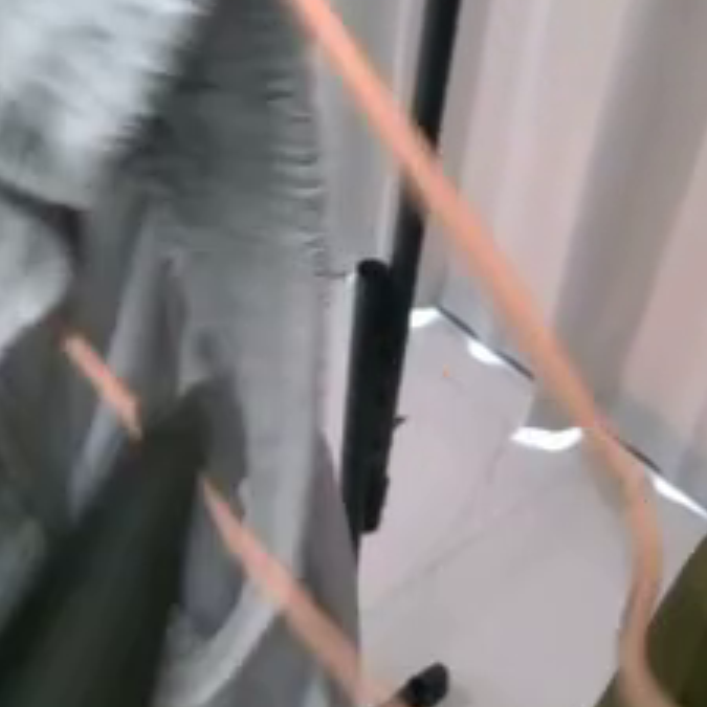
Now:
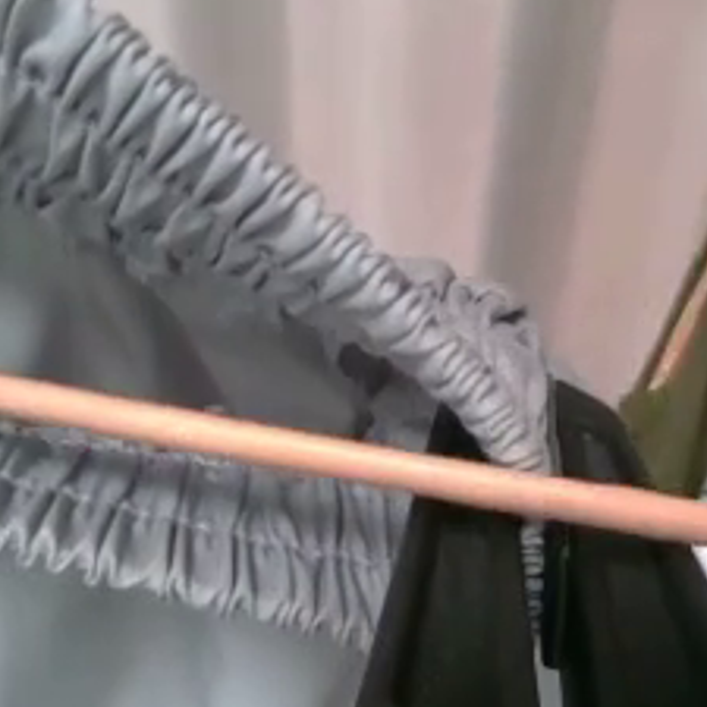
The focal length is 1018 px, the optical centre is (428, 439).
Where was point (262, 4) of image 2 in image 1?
[692, 113]
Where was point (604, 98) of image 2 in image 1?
out of view
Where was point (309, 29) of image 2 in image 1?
out of view
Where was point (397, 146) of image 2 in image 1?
out of view
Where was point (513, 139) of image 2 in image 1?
out of view
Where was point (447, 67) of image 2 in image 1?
out of view
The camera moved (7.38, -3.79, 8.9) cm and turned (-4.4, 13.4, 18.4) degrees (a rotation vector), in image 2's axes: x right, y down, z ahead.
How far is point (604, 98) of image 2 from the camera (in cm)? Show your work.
Same point in image 1: out of view, so can't triangulate
Depth by eye ≈ 115.2 cm
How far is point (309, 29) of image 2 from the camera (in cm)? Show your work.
Same point in image 1: out of view, so can't triangulate
Depth by eye ≈ 125.6 cm
